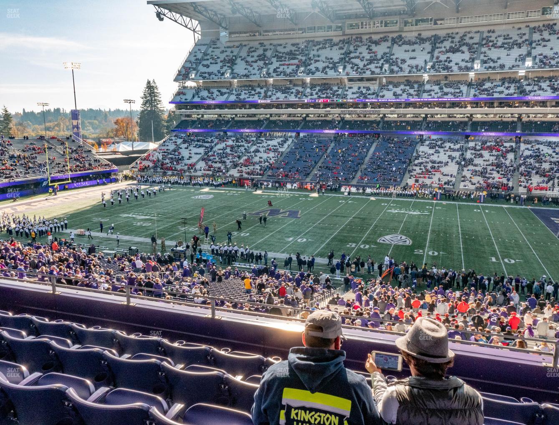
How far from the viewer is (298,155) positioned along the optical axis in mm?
51594

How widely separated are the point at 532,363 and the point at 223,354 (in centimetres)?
342

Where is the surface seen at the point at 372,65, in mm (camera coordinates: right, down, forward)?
(13599, -21448, 59969)

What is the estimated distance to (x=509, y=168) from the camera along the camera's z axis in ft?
138

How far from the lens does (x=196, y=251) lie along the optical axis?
23531mm

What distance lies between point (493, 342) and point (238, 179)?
139 ft

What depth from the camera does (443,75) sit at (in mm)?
56344

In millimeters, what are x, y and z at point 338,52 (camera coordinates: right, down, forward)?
(9132, -24992, 64062)

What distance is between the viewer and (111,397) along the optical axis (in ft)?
12.5

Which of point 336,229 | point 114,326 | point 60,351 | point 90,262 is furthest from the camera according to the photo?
point 336,229

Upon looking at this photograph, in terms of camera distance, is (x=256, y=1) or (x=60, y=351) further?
(x=256, y=1)

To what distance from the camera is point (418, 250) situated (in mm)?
23812

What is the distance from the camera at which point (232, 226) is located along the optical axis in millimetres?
29156

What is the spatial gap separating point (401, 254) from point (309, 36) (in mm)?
54803

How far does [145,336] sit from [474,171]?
43382 mm

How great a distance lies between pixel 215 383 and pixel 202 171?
49.5 m

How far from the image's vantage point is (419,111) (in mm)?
55031

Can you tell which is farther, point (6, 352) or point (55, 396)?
point (6, 352)

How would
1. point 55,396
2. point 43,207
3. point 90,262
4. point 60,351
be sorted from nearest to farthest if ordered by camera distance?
point 55,396, point 60,351, point 90,262, point 43,207

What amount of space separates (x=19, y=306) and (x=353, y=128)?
5219cm

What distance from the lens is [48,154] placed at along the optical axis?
48.7m

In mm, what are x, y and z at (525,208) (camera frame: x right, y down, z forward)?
(20801, -335, 34719)
